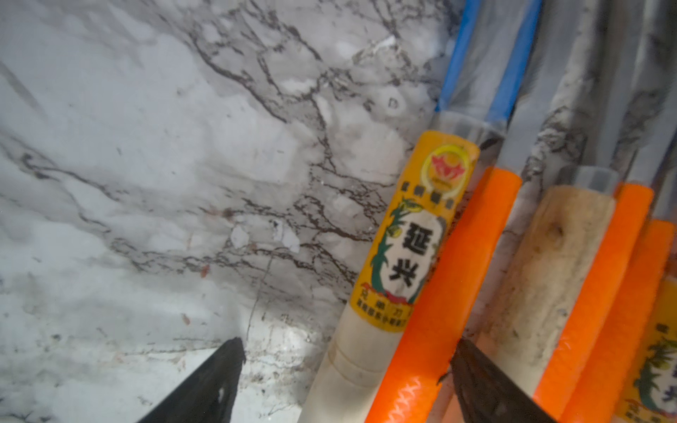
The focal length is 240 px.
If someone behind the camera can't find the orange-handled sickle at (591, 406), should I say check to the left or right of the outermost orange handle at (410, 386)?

right

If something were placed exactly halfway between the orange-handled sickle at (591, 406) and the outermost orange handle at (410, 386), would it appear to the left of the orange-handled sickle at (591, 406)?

yes

